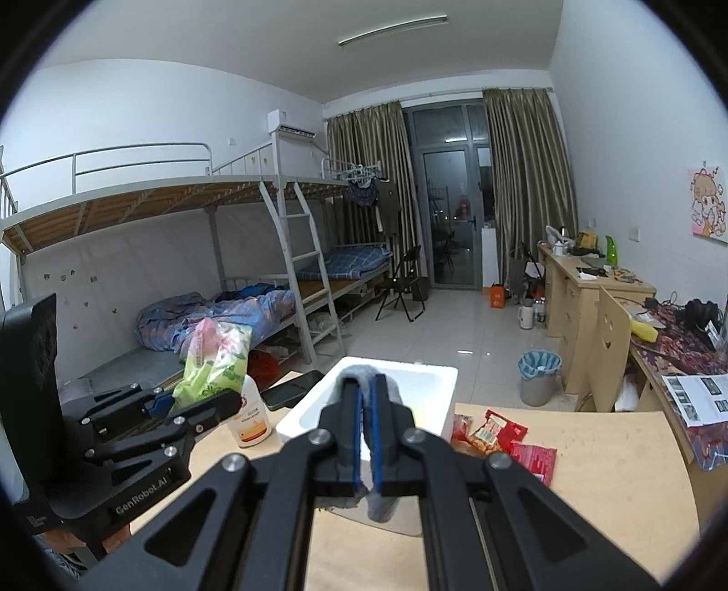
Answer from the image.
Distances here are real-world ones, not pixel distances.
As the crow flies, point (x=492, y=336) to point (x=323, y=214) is 2.83 m.
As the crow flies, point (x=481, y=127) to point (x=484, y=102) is 0.37 m.
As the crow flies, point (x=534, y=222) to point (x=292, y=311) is 2.93 m.
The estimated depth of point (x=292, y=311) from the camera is 2.07 m.
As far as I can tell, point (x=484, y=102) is 2.57 m from the camera.
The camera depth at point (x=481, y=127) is 2.85 m.
